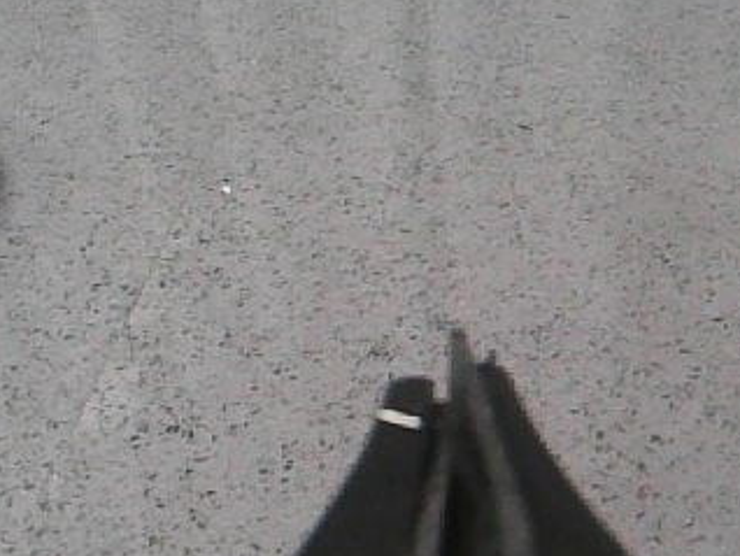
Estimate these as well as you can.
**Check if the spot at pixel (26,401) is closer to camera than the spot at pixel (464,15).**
Yep.

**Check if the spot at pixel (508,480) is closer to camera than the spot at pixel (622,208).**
Yep.

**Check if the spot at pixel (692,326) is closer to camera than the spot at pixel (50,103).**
Yep.

